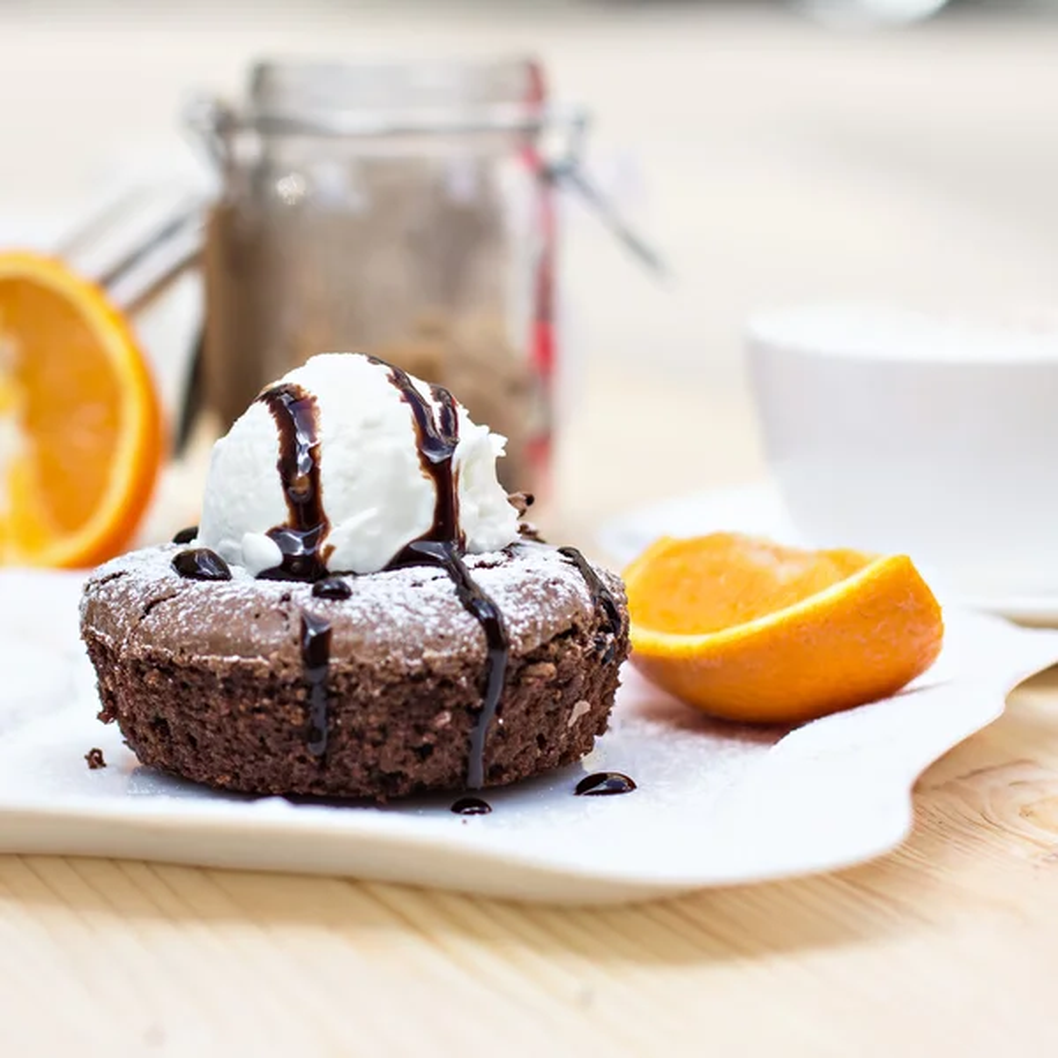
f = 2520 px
Say the depth of the orange wedge at (x=780, y=626). Give it in centimeters. Digits only.
45.4

Please estimate how far the orange wedge at (x=780, y=626) lies from the spot at (x=498, y=261). Give it in centimeters. Digits only.
20.4

i need the depth for the glass jar at (x=390, y=235)
Give it in centimeters. Digits only.
62.3

Estimate the camera's range to the vanilla ice cream scoop at (x=350, y=473). Give it in centimeters. Digits only.
43.4

Quick check: how far is the spot at (x=364, y=688) from the glass jar at (x=390, y=235) (centimeters)? Digits only.
23.4

Checking: how far is the spot at (x=803, y=794) from my camera right now (centimeters)? Digits only.
39.9

